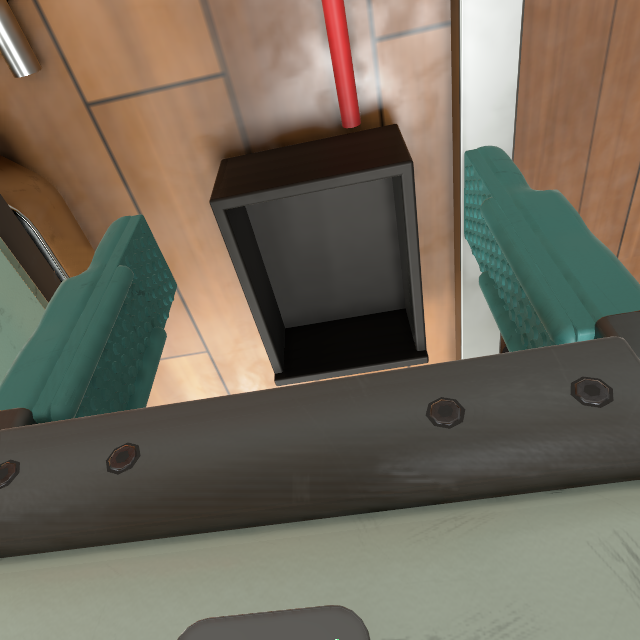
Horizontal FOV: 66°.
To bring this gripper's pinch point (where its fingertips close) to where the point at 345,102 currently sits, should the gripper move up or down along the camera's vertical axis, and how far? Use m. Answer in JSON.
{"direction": "up", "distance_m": 0.103}

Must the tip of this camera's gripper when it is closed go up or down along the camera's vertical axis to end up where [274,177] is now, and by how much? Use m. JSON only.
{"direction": "up", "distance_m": 0.055}

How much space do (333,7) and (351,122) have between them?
0.062m

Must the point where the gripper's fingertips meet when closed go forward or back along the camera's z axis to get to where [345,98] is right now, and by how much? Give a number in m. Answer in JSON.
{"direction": "forward", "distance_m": 0.145}

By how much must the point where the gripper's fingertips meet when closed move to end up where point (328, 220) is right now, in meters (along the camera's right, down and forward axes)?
(0.010, -0.043, 0.204)

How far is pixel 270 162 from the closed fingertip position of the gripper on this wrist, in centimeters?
17.6

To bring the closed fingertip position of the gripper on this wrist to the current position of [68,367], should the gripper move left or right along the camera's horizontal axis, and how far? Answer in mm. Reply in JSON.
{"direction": "left", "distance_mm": 47}

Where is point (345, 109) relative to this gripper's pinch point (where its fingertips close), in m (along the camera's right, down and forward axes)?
(0.019, -0.100, 0.150)

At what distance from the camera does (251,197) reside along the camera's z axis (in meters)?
0.284

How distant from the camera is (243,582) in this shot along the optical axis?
50mm

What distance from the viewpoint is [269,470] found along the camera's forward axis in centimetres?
6.0

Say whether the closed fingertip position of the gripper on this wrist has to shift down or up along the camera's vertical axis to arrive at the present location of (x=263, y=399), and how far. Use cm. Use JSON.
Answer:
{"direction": "down", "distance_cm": 4.1}

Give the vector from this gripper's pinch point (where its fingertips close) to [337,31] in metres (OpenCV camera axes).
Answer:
(0.013, -0.131, 0.122)

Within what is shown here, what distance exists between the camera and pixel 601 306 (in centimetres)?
8.2

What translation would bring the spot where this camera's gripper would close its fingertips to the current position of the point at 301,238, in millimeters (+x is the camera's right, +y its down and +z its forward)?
(-10, -31, 214)

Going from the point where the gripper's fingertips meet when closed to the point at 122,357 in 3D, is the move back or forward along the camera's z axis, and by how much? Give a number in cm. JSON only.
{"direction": "back", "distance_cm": 3.0}

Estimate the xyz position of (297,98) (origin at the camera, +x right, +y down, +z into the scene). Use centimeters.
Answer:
(-1.4, -13.9, 30.6)

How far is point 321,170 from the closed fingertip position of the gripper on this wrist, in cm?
14.8
